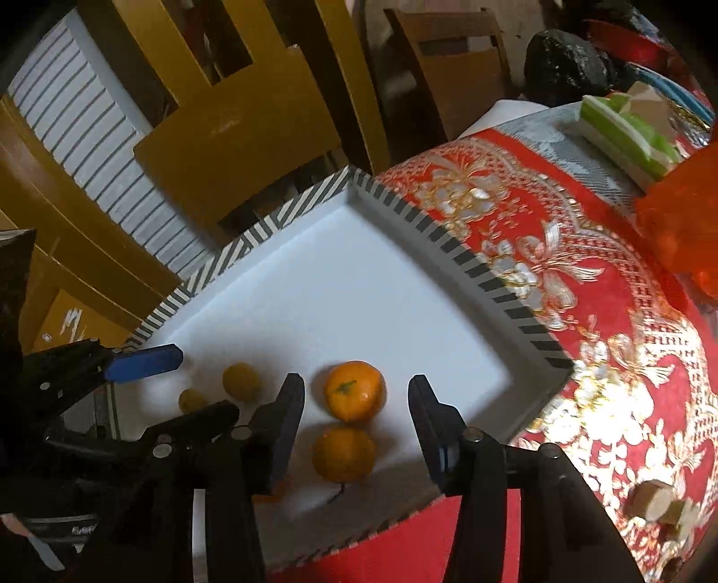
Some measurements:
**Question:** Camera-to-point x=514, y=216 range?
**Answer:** Looks like 192 millimeters.

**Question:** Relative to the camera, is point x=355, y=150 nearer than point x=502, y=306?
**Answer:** No.

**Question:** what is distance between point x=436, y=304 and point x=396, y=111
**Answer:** It's about 686 millimeters.

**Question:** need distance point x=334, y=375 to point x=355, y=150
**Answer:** It's about 700 millimeters.

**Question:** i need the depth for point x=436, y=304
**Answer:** Close to 175 millimeters.

